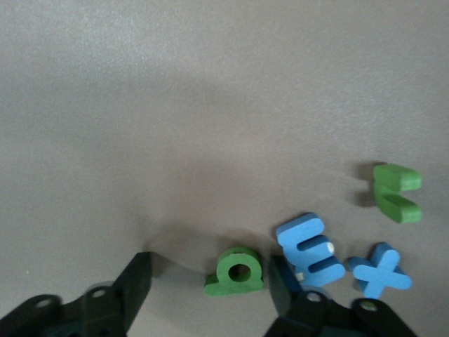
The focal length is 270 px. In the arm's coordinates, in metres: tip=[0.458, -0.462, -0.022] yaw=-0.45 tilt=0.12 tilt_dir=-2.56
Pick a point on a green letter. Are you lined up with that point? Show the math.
Green letter: at (236, 271)
Where the gripper would land: (209, 274)
Gap right in the image ~ 0.017 m
Gap up in the image ~ 0.011 m
Image right, in the arm's axes = (cos(yaw), sin(yaw)) = (cos(-0.45), sin(-0.45)) = (0.900, -0.435)
Image up, in the arm's axes = (-sin(yaw), cos(yaw)) = (0.435, 0.900)
Move = gap right * image right + gap up * image up = 0.017 * (0.900, -0.435) + 0.011 * (0.435, 0.900) = (0.020, 0.003) m
Target = tip + move = (0.458, -0.462) + (0.020, 0.003) = (0.478, -0.459) m
Length of the move = sqrt(0.020**2 + 0.003**2) = 0.02022 m
Lined up (within 0.02 m)? 0.02022 >= 0.02, so no
